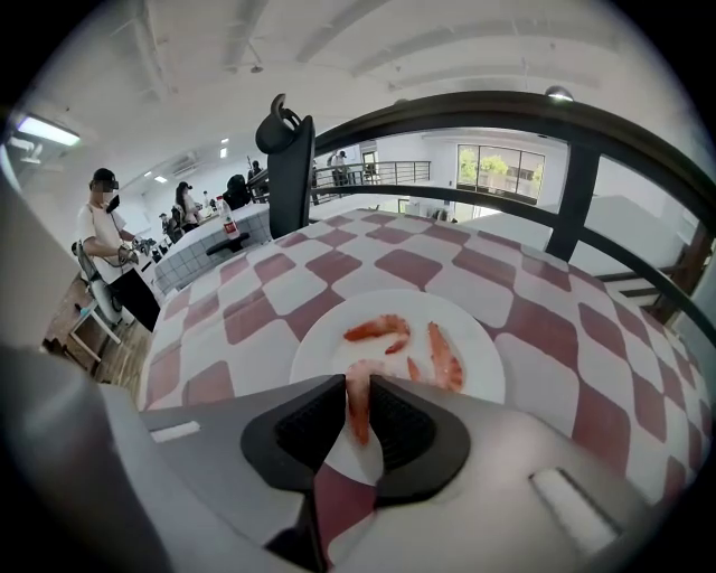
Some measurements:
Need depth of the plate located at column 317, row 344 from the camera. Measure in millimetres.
132 millimetres

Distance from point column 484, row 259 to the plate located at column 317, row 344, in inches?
9.7 inches

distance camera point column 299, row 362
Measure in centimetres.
12.0 centimetres

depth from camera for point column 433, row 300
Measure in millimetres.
143 millimetres

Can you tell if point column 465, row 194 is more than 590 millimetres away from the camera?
No

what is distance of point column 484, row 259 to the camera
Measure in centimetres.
20.8 centimetres

